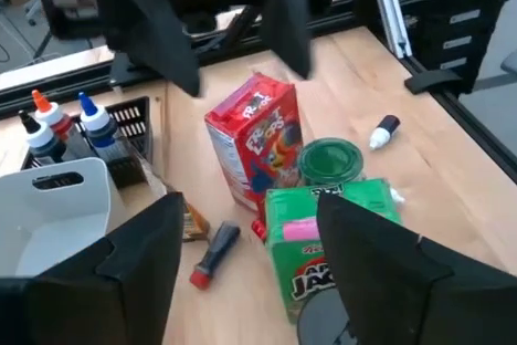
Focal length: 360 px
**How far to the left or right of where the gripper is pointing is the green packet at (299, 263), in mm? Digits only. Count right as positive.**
+37

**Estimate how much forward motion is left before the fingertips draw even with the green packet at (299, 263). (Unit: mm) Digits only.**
82

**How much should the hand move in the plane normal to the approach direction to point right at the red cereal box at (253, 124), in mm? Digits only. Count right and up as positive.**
[+16, -24]

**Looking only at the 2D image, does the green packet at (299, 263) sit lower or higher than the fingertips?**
lower

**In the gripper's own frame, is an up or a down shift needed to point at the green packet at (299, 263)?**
down

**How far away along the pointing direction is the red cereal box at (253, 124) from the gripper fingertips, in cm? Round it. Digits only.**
18

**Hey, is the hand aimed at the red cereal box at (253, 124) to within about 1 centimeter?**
nope

